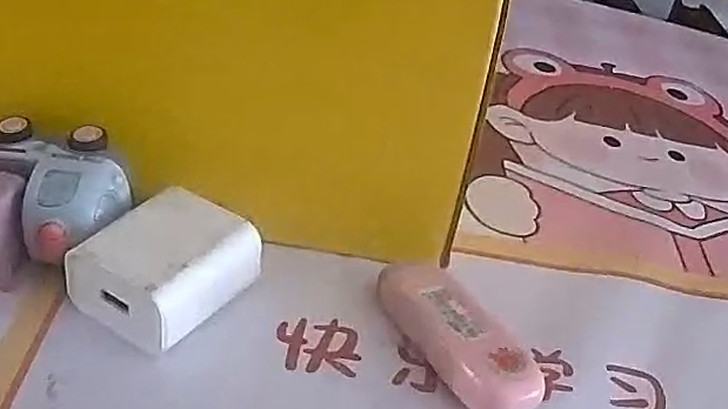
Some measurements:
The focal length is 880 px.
### Estimate the white block @ x=159, y=270's real width, not how big it looks in the image.
58 millimetres

### Measure the straight-line distance from the box @ x=308, y=85 to the white block @ x=159, y=270.
78 millimetres

### Estimate the distance between the camera and the white block @ x=159, y=270.
Approximately 273 millimetres.

